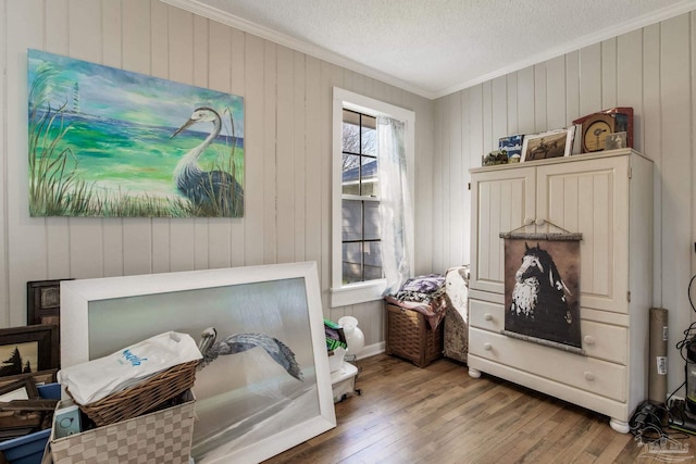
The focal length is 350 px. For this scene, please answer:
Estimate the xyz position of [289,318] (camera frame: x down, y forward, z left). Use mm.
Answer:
(537, 2146, 359)

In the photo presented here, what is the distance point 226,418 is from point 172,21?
7.57 feet

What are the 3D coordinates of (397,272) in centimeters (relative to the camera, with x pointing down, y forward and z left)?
(38, 333, -47)

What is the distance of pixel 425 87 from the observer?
139 inches

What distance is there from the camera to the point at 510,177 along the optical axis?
2529 mm

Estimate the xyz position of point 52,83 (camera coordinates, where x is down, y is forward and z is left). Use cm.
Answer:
(-75, 176, 149)

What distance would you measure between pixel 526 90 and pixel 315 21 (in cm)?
187

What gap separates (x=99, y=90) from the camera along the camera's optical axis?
1.88m

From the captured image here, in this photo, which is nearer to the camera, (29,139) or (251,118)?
(29,139)

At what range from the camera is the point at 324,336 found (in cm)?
222

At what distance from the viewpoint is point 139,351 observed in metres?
1.52

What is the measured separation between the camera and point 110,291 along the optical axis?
5.44 ft

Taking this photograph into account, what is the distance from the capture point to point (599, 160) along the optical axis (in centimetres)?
210

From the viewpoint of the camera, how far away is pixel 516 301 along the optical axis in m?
2.46

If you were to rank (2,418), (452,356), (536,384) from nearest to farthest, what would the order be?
1. (2,418)
2. (536,384)
3. (452,356)

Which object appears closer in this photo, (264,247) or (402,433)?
(402,433)

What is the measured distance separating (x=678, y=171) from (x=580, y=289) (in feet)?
3.36

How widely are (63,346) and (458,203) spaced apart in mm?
3165

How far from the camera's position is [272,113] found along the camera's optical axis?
8.33 ft

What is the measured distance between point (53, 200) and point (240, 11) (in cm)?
158

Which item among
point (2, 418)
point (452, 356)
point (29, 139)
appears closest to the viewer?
point (2, 418)

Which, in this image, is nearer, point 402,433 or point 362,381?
point 402,433

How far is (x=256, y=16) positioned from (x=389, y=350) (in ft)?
9.44
